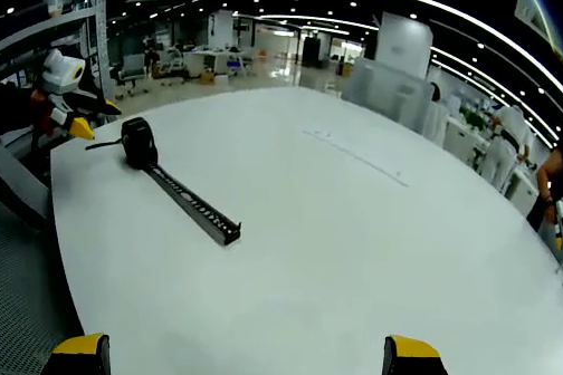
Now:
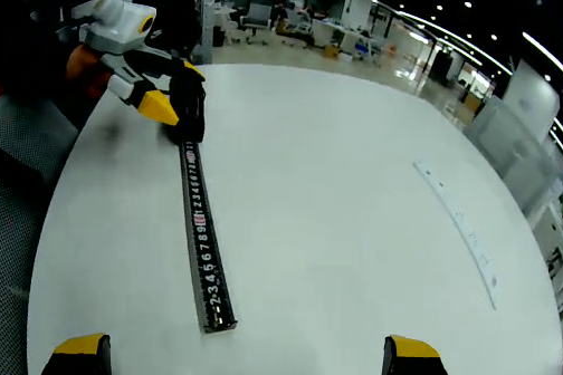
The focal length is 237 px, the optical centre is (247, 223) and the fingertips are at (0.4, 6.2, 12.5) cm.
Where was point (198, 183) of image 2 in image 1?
[180, 189]
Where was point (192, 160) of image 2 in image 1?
[162, 175]
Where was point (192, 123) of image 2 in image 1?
[148, 150]
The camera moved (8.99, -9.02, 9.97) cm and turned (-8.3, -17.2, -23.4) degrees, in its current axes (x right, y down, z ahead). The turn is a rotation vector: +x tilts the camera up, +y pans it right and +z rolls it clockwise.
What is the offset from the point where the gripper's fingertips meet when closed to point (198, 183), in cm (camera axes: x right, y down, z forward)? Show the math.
Same point in image 1: (180, 189)
Lens distortion: small
With the camera's turn undone = (180, 189) rotated by (8.3, 17.2, 23.4) degrees = (276, 145)
Shift in x = 276 - 198 = 78 px
Pixels from centre = 276 - 247 = 29 px
Depth = (focal length × move right - pixels from centre × move ahead) / shift = (237 × 8.99 - 29 × 9.97) / 78 = (2130.63 - 289.13) / 78 = 1841.5 / 78 = 23.6 cm
Right of the camera ≈ -5.0 cm
Down from the camera ≈ -4.1 cm
Offset = (right, down, depth) - fingertips = (-5.0, -4.1, 23.6) - (0.4, 6.2, 12.5) = (-5.4, -10.3, 11.1) cm
Between the fingers? no
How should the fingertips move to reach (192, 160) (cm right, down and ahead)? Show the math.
Same point in image 1: (162, 175)
Lens distortion: small
With the camera's turn undone = (162, 175) rotated by (8.3, 17.2, 23.4) degrees = (265, 126)
Shift in x = 265 - 192 = 73 px
Pixels from centre = 265 - 247 = 18 px
Depth = (focal length × move right - pixels from centre × move ahead) / shift = (237 × 8.99 - 18 × 9.97) / 73 = (2130.63 - 179.46) / 73 = 1951.17 / 73 = 26.7 cm
Right of the camera ≈ -6.4 cm
Down from the camera ≈ -7.5 cm
Offset = (right, down, depth) - fingertips = (-6.4, -7.5, 26.7) - (0.4, 6.2, 12.5) = (-6.8, -13.7, 14.2) cm
Between the fingers? no
